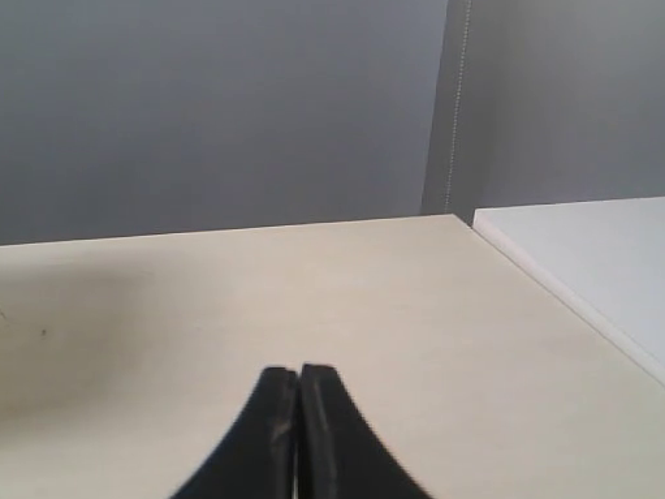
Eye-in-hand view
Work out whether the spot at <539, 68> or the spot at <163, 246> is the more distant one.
spot at <539, 68>
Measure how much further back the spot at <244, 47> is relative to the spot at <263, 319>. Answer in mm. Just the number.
348
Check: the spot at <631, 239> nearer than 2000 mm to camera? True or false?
true
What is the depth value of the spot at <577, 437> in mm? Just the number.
422
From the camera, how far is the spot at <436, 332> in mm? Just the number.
521
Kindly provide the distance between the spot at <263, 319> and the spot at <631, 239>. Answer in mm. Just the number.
399
